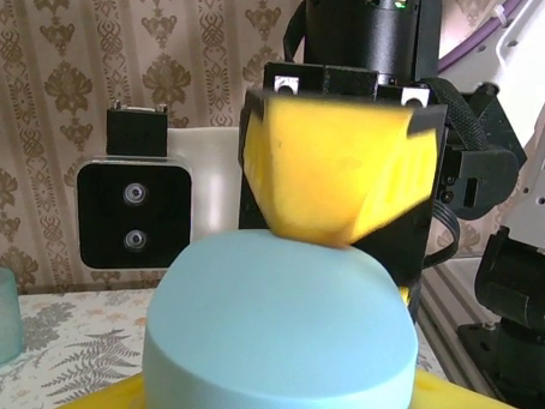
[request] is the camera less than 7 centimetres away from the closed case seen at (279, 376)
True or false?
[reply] true
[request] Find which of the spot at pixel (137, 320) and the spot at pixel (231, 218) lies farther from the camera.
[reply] the spot at pixel (137, 320)
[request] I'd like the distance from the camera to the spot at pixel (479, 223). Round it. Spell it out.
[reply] seventy-two centimetres
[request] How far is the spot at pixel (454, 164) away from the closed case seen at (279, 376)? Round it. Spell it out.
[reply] twenty-two centimetres
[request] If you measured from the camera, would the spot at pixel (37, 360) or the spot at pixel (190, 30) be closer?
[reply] the spot at pixel (37, 360)
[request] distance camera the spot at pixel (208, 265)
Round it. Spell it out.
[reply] eight centimetres
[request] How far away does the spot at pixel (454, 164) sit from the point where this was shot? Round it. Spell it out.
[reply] twenty-five centimetres
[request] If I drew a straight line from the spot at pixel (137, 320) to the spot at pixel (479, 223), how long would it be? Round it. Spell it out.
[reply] fifty-two centimetres
